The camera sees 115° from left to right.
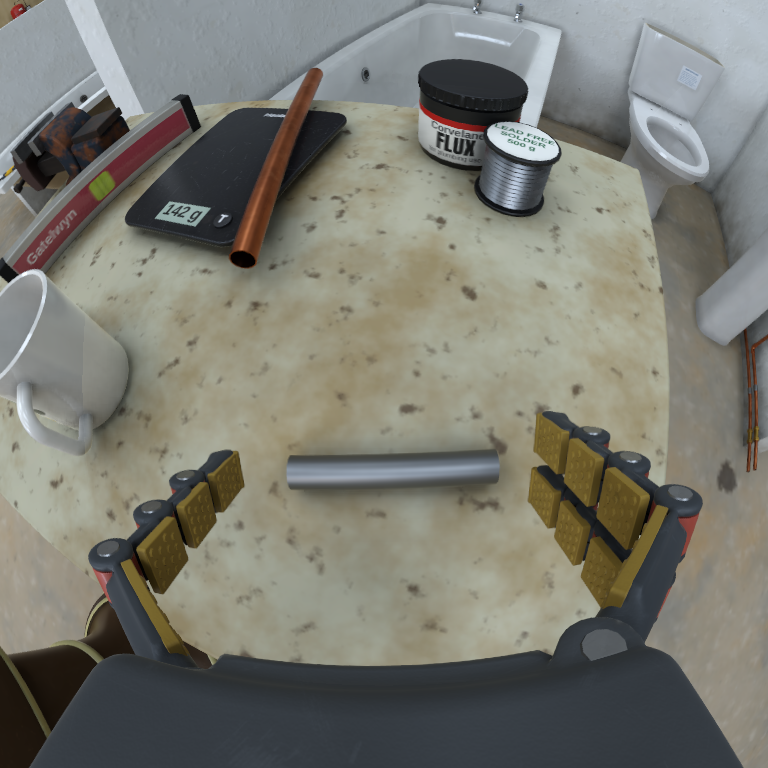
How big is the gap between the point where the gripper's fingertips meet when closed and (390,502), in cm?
6.5

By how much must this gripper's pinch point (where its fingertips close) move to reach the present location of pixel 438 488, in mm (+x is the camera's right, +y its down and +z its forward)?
(32, 26, 57)

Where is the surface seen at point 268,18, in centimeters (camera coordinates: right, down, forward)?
(-30.9, -97.8, 66.1)

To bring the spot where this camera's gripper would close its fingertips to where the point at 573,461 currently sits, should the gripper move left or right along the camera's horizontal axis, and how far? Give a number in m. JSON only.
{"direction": "right", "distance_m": 0.066}

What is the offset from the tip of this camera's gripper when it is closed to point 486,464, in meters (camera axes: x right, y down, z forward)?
(0.056, 0.009, 0.041)

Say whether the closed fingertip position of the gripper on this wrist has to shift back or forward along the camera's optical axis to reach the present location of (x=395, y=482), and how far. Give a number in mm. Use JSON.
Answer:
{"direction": "forward", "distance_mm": 43}

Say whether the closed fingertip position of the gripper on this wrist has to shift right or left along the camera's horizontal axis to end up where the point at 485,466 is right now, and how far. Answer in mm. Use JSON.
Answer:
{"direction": "right", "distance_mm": 56}

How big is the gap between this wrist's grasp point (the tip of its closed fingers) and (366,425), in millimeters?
75

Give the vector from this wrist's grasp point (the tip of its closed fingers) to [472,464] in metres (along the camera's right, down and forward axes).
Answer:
(0.048, 0.009, 0.042)

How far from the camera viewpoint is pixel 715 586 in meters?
0.788

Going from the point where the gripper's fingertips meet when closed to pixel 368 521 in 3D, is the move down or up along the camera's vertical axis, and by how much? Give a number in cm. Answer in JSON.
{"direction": "down", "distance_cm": 4.5}

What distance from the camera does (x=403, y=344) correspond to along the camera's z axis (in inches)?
10.19

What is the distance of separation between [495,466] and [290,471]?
0.115 m

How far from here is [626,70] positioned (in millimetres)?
1172

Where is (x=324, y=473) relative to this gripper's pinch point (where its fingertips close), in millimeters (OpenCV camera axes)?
(-34, 14, 42)

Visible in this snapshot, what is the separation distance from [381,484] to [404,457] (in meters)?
0.020

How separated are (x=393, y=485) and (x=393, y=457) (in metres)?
0.016

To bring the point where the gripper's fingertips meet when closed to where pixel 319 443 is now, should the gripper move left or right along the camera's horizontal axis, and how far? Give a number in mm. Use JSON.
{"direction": "left", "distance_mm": 41}

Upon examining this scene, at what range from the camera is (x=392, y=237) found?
0.971ft

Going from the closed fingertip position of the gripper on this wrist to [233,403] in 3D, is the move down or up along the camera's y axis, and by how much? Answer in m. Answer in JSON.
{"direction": "up", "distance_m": 0.023}
